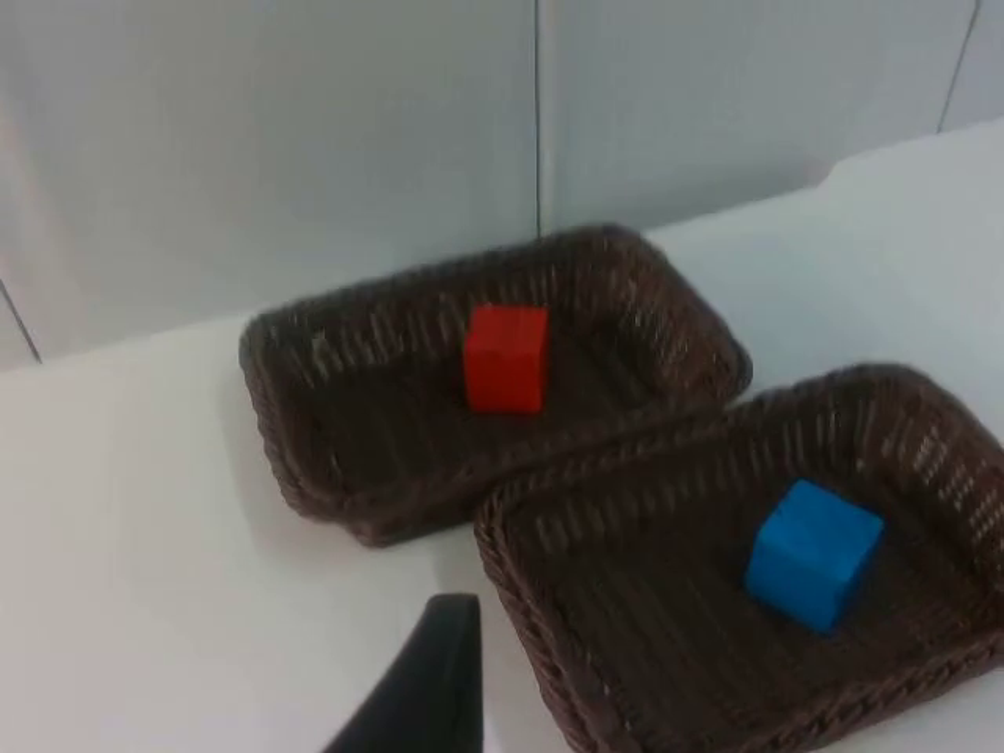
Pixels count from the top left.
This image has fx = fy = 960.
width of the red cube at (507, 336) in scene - 5 centimeters
